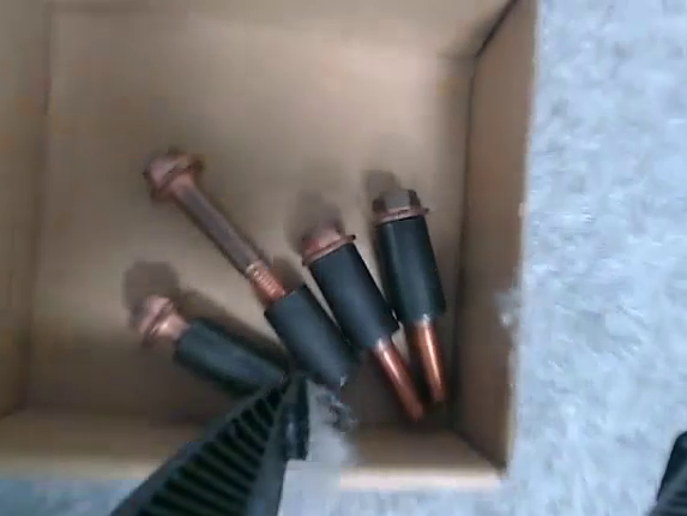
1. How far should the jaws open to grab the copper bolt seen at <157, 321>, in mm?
13 millimeters.
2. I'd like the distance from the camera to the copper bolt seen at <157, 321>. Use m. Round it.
0.18 meters.
